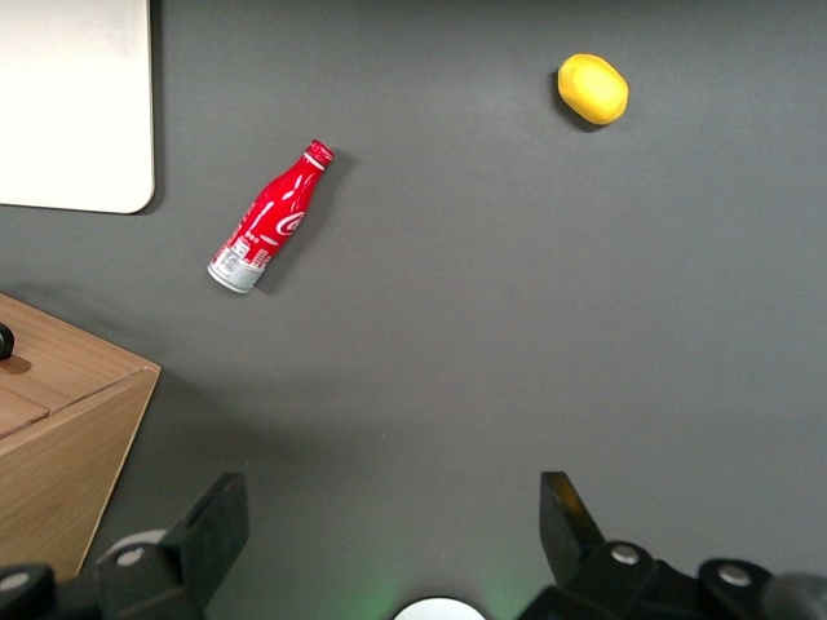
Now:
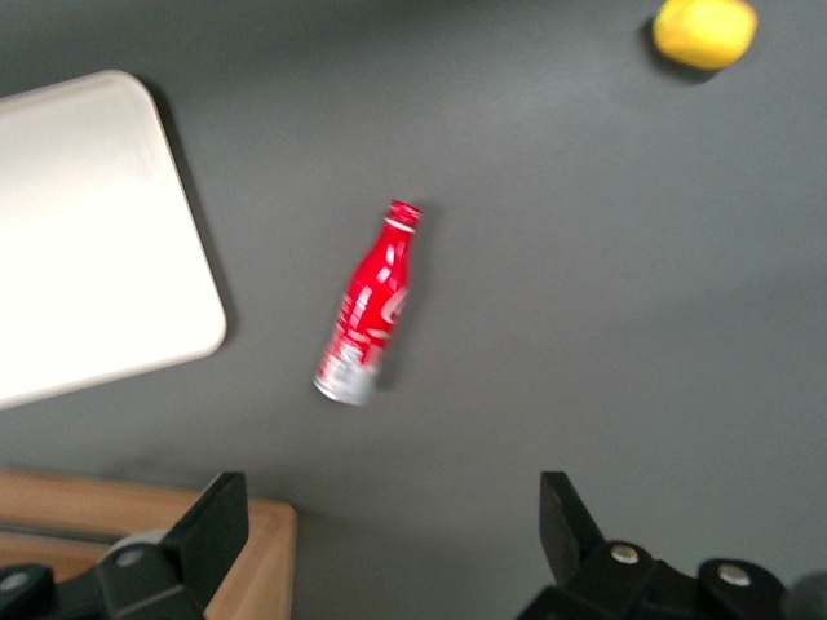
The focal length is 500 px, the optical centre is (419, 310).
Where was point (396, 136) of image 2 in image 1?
[336, 91]
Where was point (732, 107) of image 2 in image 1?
[603, 160]
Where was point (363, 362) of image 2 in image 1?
[249, 258]
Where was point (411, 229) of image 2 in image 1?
[322, 167]
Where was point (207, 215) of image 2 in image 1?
[165, 101]
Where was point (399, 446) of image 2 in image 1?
[263, 343]
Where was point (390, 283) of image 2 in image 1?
[291, 204]
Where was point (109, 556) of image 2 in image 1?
on the gripper
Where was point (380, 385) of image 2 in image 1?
[260, 282]
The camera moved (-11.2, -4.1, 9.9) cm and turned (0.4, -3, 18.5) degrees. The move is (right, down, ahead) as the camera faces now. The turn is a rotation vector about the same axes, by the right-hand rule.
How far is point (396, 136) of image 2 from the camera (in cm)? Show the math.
Same point in image 1: (336, 91)
Lens distortion: small
Corrected for the turn = (336, 91) rotated by (-0.4, 3, -18.5) degrees = (299, 130)
Parallax in x = 299 - 396 = -97 px
Pixels from centre = 299 - 419 = -120 px
Depth = (focal length * move right - pixels from centre * move ahead) / parallax = (500 * (-11.2) - (-120) * 9.9) / (-97) = (-5600 - (-1188)) / (-97) = -4412 / (-97) = 45.5 cm
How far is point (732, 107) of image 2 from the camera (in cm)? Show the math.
Same point in image 1: (603, 160)
Lens distortion: small
Corrected for the turn = (603, 160) rotated by (-0.4, 3, -18.5) degrees = (574, 105)
Parallax in x = 574 - 732 = -158 px
Pixels from centre = 574 - 419 = 155 px
Depth = (focal length * move right - pixels from centre * move ahead) / parallax = (500 * (-11.2) - 155 * 9.9) / (-158) = (-5600 - 1534.5) / (-158) = -7134.5 / (-158) = 45.2 cm
